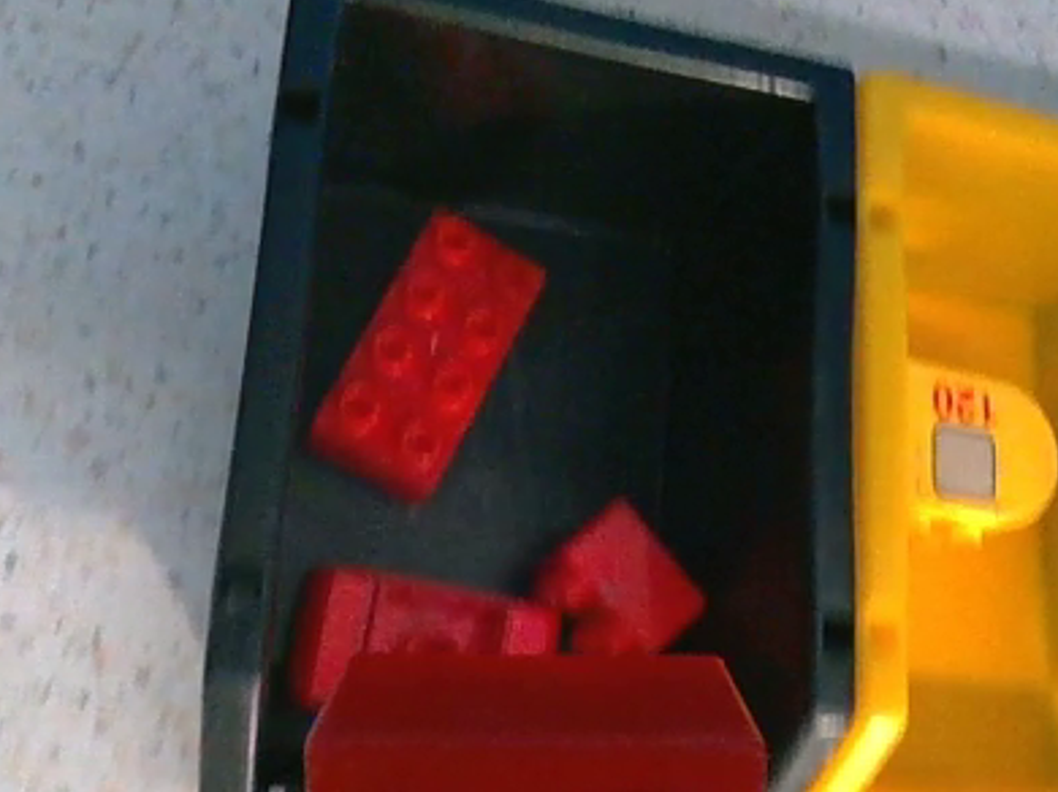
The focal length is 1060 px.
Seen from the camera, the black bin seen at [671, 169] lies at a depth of 255 millimetres.
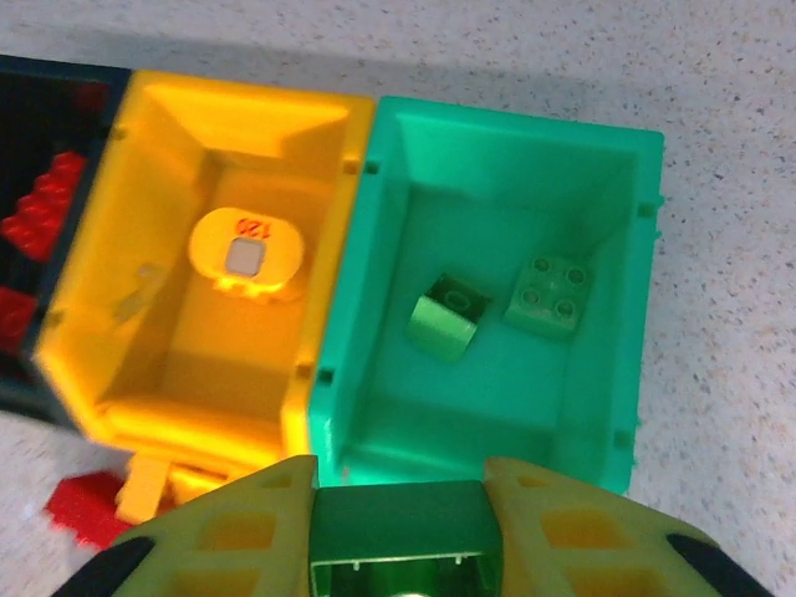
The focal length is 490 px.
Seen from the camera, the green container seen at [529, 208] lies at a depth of 260 millimetres.
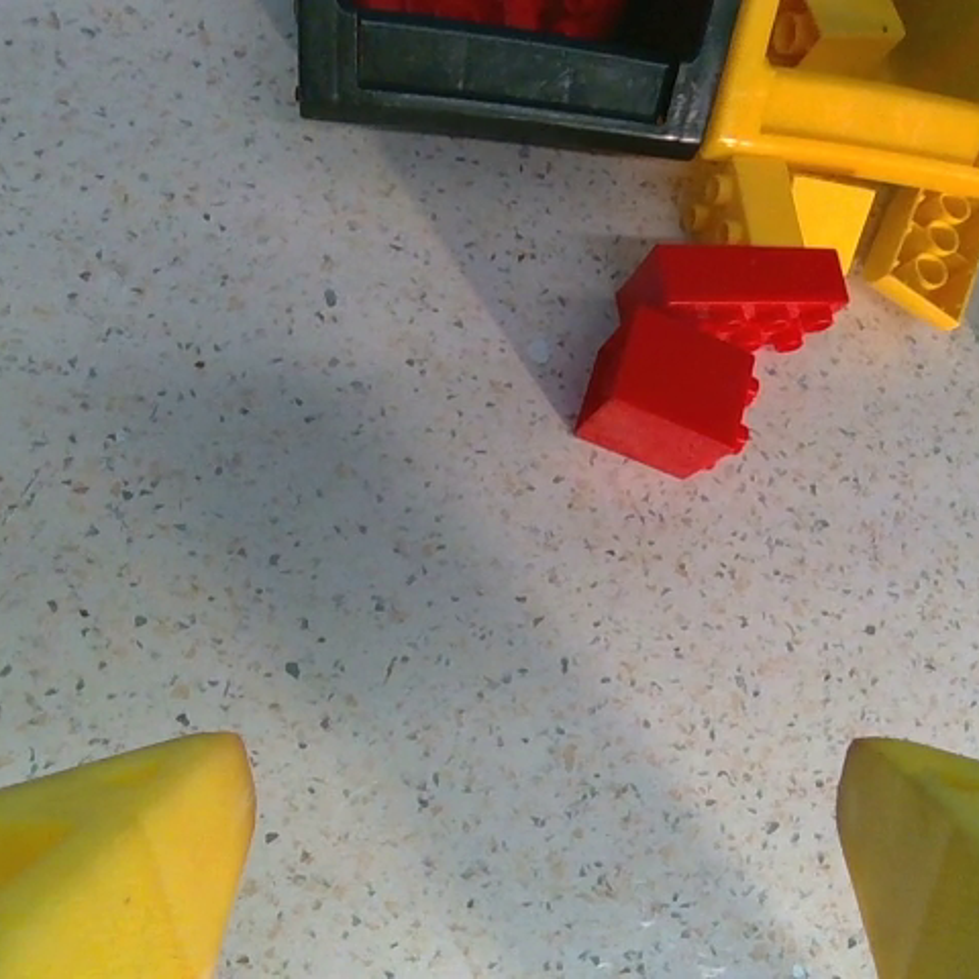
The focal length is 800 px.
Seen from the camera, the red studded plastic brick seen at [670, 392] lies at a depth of 217 millimetres.
